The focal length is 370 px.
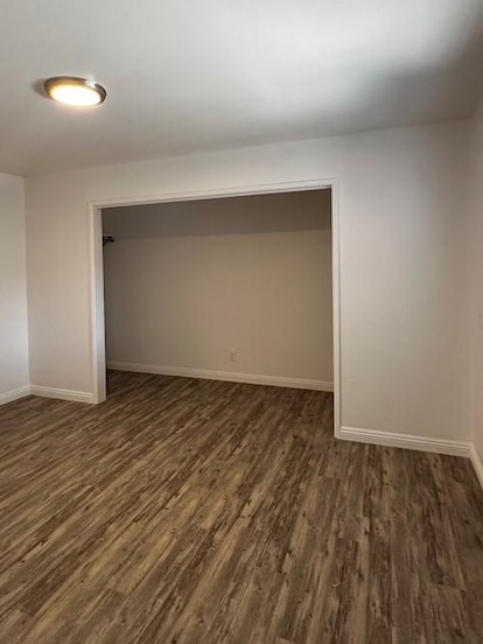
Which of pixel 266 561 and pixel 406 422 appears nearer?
pixel 266 561

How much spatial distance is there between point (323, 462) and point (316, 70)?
2.64 m

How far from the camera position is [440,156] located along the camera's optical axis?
9.07 feet

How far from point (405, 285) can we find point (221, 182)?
1.81 metres

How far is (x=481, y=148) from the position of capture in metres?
2.38

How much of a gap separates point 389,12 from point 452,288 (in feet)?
6.73

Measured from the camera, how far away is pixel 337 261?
3106mm

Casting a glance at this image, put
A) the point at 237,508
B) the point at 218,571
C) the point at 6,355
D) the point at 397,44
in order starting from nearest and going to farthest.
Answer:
1. the point at 397,44
2. the point at 218,571
3. the point at 237,508
4. the point at 6,355

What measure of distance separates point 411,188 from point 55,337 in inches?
155

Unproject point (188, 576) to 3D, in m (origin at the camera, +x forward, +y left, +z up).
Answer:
(1.95, 0.26, -1.18)

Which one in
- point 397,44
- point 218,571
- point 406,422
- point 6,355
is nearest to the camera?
point 397,44

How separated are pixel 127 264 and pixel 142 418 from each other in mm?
2368

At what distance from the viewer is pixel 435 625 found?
5.70 feet

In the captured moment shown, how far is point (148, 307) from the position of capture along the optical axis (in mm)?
5258

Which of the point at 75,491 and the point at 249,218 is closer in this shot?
the point at 75,491

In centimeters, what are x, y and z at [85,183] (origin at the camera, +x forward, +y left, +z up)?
(380, 170, 153)

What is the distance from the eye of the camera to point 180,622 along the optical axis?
1.73m

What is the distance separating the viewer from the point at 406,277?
2987 mm

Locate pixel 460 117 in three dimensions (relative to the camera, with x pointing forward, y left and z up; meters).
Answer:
(2.63, -1.59, 1.52)

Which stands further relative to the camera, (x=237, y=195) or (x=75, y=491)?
(x=237, y=195)

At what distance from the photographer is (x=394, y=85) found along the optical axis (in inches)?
81.3

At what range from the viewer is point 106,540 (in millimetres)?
2178

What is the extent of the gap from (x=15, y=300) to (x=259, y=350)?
296 centimetres
